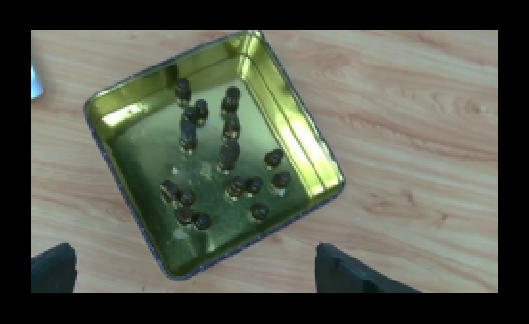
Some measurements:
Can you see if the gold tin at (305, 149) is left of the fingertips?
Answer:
no
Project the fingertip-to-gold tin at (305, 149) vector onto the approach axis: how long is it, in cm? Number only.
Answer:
20.1
